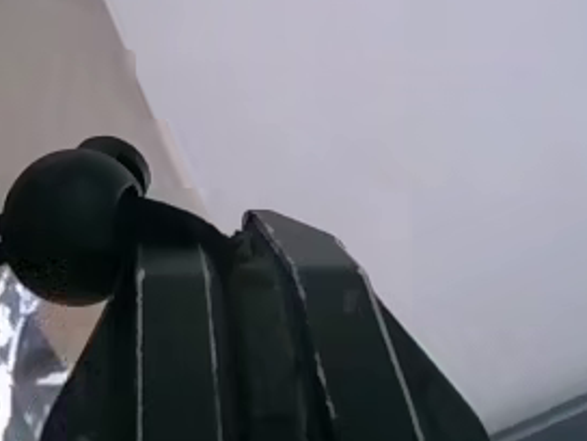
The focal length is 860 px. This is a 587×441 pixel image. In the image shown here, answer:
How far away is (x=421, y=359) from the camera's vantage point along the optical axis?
7.3cm

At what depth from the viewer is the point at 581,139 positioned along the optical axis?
0.929m

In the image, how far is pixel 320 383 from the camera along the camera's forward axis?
0.068m

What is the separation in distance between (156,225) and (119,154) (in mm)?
24

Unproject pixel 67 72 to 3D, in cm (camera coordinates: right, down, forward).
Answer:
(-15.9, -10.5, 58.5)

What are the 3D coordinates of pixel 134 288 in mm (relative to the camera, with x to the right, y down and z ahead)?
(-15, 6, 78)

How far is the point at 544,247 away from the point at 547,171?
83mm

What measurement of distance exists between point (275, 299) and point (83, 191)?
0.030 meters

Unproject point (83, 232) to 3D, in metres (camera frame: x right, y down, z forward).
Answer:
(-0.024, 0.001, 0.094)

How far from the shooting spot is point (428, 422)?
0.224 ft

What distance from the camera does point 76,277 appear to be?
96 mm

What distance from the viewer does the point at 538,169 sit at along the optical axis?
3.079ft

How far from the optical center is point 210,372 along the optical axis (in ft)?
0.222

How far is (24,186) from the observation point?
0.327 ft

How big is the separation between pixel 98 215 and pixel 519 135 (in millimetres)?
876

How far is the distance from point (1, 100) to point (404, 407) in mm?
443

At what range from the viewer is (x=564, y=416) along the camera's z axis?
1.075 metres
